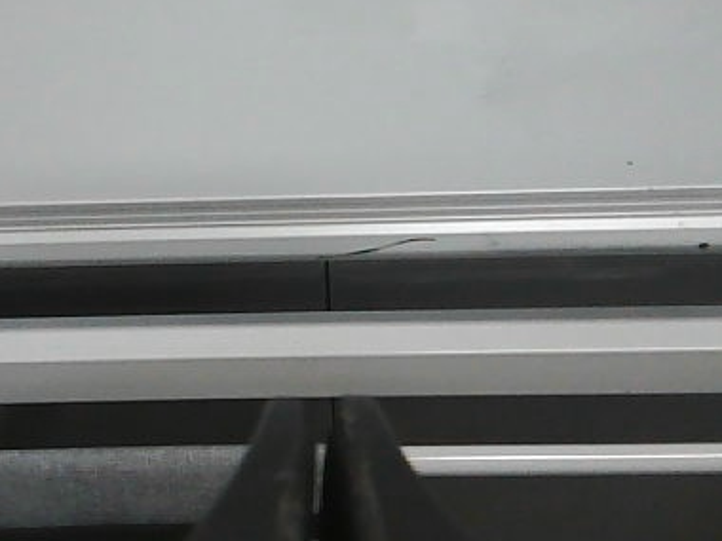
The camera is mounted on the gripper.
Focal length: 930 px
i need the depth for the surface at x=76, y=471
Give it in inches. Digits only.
12.4

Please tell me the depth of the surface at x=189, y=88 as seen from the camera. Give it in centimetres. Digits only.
23.7

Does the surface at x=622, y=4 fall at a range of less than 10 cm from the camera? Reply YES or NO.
NO

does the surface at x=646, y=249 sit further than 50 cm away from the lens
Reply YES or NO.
NO

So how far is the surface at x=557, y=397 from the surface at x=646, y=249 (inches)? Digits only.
2.4

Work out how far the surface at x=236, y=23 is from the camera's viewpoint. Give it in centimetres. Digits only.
22.6

